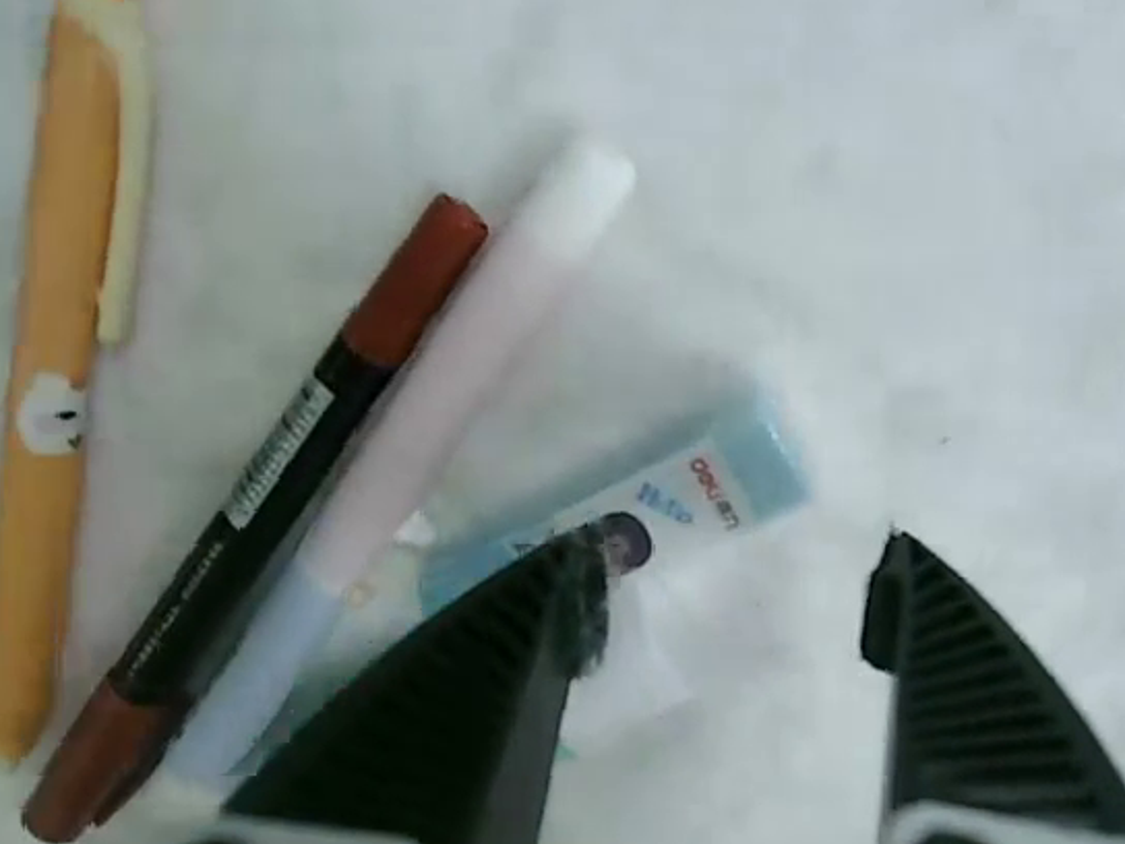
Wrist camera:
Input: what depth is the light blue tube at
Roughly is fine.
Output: ~6 inches
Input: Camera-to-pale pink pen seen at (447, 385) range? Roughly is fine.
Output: ~6 inches
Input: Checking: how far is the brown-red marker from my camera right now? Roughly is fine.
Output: ~6 inches
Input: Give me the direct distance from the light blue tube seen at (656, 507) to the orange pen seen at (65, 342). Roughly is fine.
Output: ~4 inches
